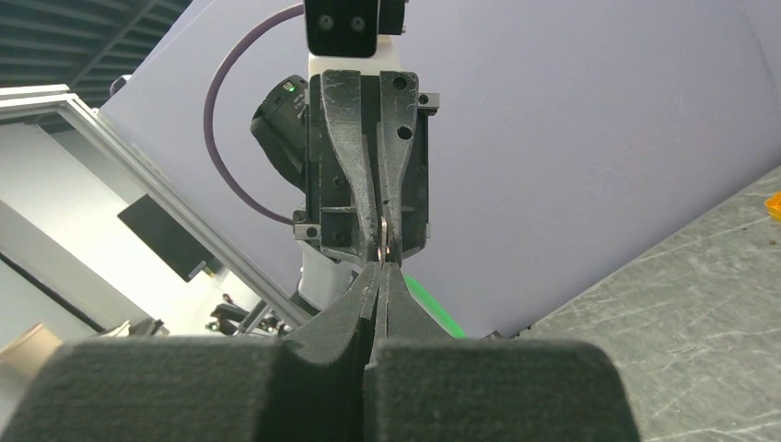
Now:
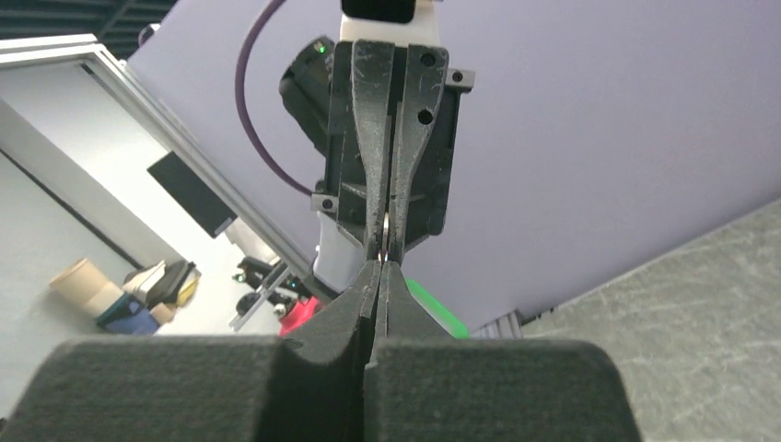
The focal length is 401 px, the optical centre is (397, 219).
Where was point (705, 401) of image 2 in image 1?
[679, 395]
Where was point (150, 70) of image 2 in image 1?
[123, 116]
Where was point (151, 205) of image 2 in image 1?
[114, 262]
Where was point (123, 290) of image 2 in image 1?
hidden
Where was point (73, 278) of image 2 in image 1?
[26, 346]
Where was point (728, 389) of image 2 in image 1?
[698, 380]
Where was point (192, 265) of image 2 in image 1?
[159, 323]
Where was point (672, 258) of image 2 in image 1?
[634, 266]
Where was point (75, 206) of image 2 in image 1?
[29, 269]
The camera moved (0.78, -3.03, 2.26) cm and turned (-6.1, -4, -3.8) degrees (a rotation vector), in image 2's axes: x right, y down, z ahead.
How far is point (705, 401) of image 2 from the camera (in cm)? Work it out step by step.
In image 1: (679, 395)
Lens distortion: small
With the camera's turn undone = (679, 395) rotated by (6.1, 4, 3.8) degrees = (698, 373)
Parallax in y = 373 - 401 = -28 px
Pixels from centre = 373 - 219 = 154 px
Depth = (focal length × move down - pixels from centre × move ahead) / parallax = (401 × (-3.03) - 154 × 2.26) / (-28) = (-1215.03 - 348.04) / (-28) = -1563.07 / (-28) = 55.8 cm
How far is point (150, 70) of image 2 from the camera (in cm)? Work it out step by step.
In image 1: (123, 116)
Lens distortion: small
With the camera's turn undone = (123, 116) rotated by (6.1, 4, 3.8) degrees = (162, 58)
Parallax in x = 162 - 150 = 12 px
Pixels from centre = 162 - 397 = -235 px
Depth = (focal length × move right - pixels from centre × move ahead) / parallax = (401 × 0.78 - (-235) × 2.26) / 12 = (312.78 - (-531.1)) / 12 = 843.88 / 12 = 70.3 cm
